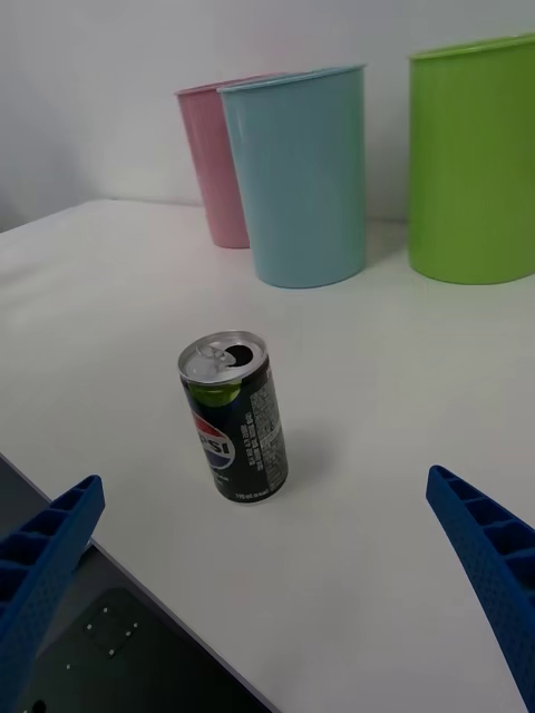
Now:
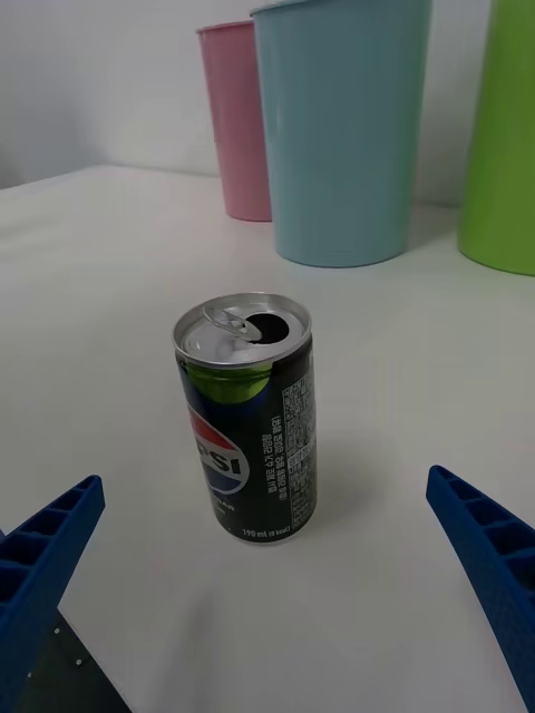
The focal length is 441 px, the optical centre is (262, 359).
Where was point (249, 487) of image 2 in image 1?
[236, 462]
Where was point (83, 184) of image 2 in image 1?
[81, 220]
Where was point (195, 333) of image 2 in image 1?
[192, 362]
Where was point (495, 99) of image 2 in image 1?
[420, 147]
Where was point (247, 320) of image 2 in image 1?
[226, 350]
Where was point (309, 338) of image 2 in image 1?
[266, 359]
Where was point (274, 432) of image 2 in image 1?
[248, 423]
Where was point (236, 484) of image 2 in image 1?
[227, 461]
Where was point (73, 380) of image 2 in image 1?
[99, 399]
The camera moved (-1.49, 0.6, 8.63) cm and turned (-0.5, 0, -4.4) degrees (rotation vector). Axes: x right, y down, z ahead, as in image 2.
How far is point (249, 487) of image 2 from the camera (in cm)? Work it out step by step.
In image 1: (236, 462)
Lens distortion: small
Without the rotation = (236, 462) rotated by (0.5, 0, 4.4) degrees = (228, 456)
Shift in y = 456 − 487 = -31 px
Pixels from centre = 456 − 359 = 97 px
Depth = (focal length × move down − pixels from centre × move ahead) ÷ shift = (441 × 0.6 − 97 × 8.63) ÷ (-31) = (264.6 − 837.11) ÷ (-31) = -572.51 ÷ (-31) = 18.5 cm
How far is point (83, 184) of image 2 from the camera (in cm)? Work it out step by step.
In image 1: (81, 220)
Lens distortion: small
Without the rotation = (81, 220) rotated by (0.5, 0, 4.4) degrees = (92, 202)
Shift in y = 202 − 184 = 18 px
Pixels from centre = 202 − 359 = -157 px
Depth = (focal length × move down − pixels from centre × move ahead) ÷ shift = (441 × 0.6 − (-157) × 8.63) ÷ 18 = (264.6 − (-1354.91)) ÷ 18 = 1619.51 ÷ 18 = 90.0 cm
